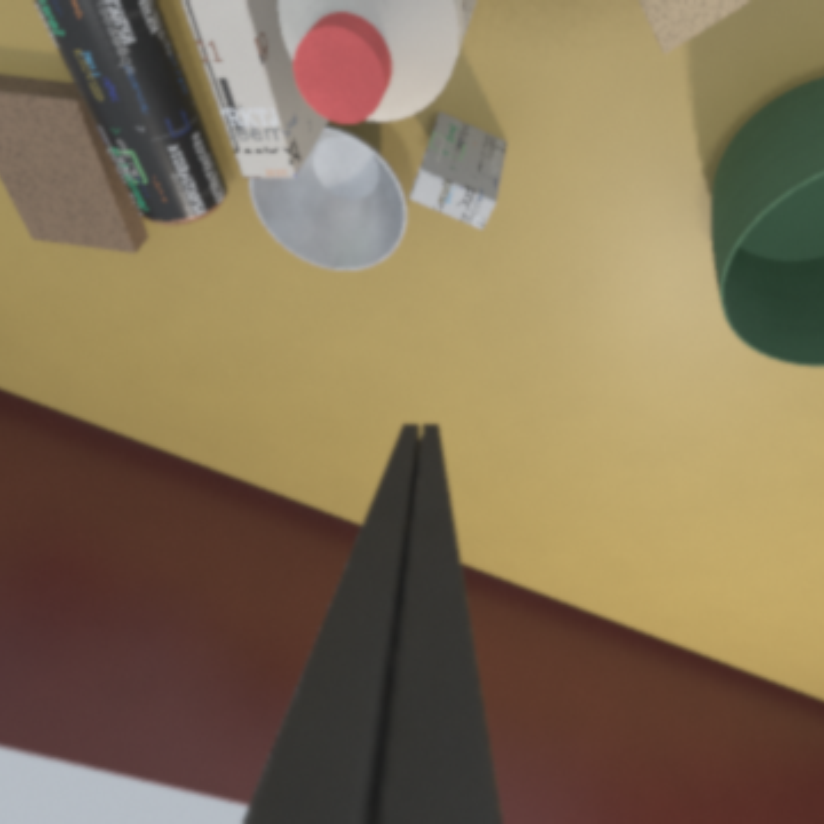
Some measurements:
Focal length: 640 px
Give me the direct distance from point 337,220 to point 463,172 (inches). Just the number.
4.1

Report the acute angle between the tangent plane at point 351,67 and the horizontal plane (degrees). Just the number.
0

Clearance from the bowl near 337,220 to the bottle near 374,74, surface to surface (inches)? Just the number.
1.6

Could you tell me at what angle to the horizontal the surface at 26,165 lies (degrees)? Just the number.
0

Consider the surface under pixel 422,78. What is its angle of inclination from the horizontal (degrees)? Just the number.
53

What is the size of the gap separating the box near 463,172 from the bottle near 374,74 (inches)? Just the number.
1.5

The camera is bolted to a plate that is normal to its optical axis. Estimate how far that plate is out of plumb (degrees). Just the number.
39

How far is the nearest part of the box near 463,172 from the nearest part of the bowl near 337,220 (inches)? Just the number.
0.4

